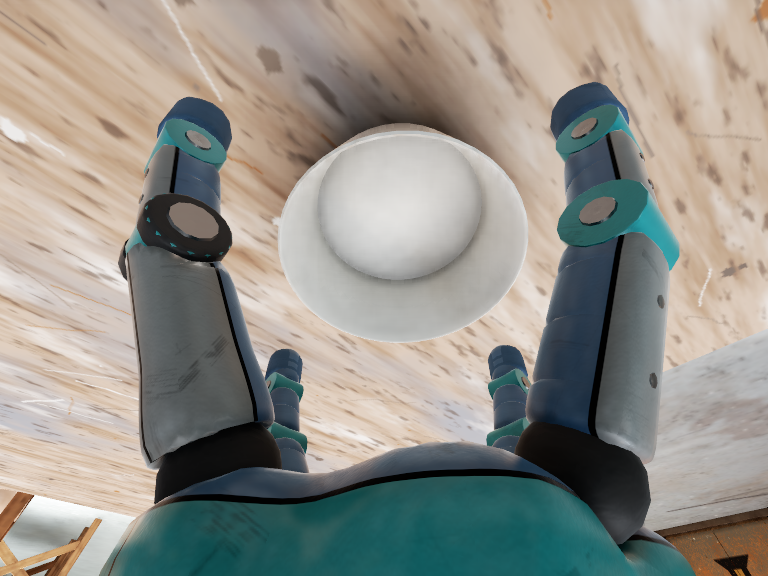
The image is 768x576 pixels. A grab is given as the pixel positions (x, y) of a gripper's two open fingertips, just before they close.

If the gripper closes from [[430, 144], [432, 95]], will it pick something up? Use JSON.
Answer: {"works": true}

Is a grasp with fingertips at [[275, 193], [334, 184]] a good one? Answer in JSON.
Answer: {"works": false, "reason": "slips"}

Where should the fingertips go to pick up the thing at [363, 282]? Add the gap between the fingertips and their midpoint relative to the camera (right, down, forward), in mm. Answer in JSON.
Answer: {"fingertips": [[275, 238], [330, 235]], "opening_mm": 32, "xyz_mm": [-46, -29, 189]}

